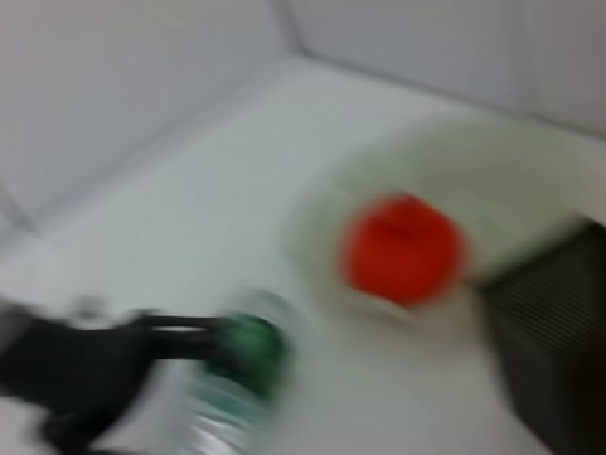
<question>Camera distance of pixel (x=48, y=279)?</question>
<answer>Roughly 28.9 inches.</answer>
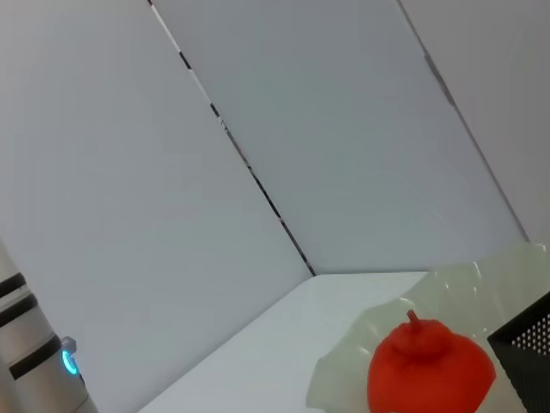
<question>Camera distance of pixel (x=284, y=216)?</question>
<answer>Roughly 39.4 inches.</answer>
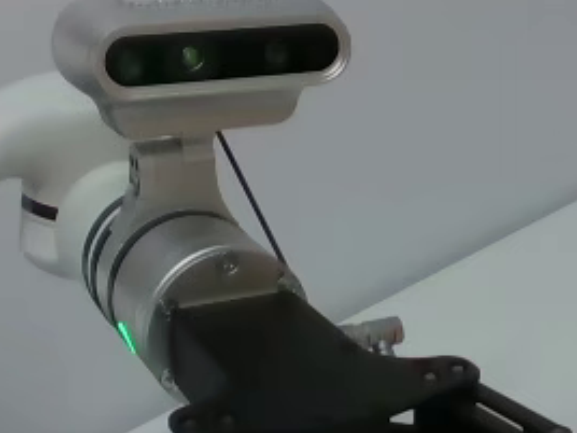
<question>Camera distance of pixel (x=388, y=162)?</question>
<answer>Roughly 36.1 inches.</answer>
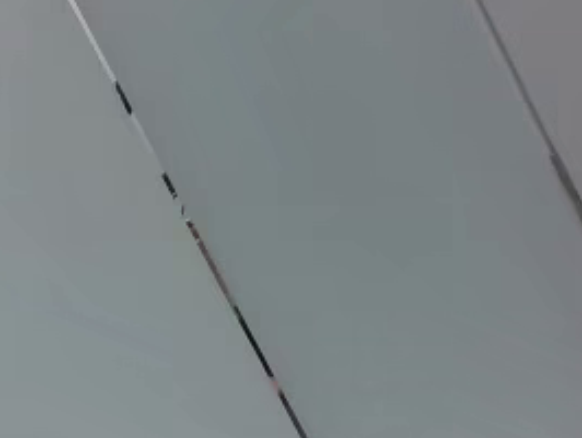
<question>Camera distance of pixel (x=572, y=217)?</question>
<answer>Roughly 26.3 inches.</answer>
